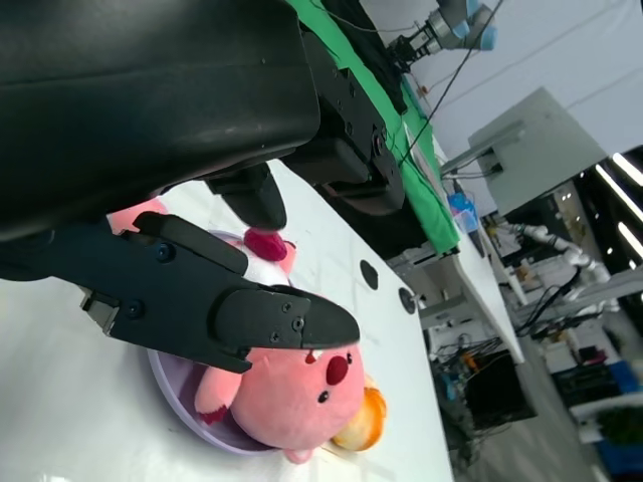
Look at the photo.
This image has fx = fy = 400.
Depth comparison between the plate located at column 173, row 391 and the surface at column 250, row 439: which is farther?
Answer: The surface at column 250, row 439.
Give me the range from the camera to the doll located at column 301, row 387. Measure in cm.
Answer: About 28.4 centimetres.
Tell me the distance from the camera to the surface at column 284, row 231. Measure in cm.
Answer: About 54.1 centimetres.
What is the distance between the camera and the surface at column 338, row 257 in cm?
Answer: About 64.8 centimetres.
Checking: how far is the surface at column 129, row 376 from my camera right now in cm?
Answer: About 27.4 centimetres.
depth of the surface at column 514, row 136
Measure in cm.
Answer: About 142.6 centimetres.
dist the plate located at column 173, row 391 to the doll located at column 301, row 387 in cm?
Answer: About 8.7 centimetres.
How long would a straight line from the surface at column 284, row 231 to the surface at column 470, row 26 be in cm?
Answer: About 99.3 centimetres.
